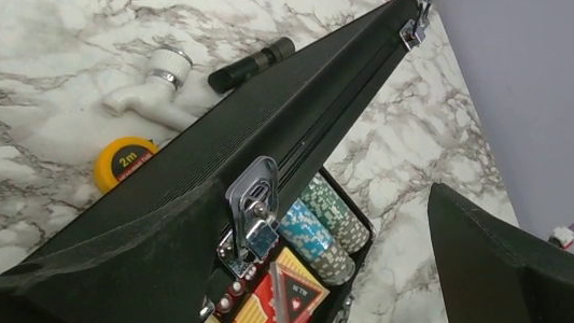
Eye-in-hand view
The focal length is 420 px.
Operator: How far forward, along the gripper's axis, is the black cylinder at pixel x=228, y=76 from the tips of the jaws? A rough figure will do.
Robot: Around 26 cm to go.
Operator: What lateral offset do the fingertips have to make up to be aligned with the black cylinder at pixel x=228, y=76? A rough figure will do.
Robot: Something like 12 cm to the left.
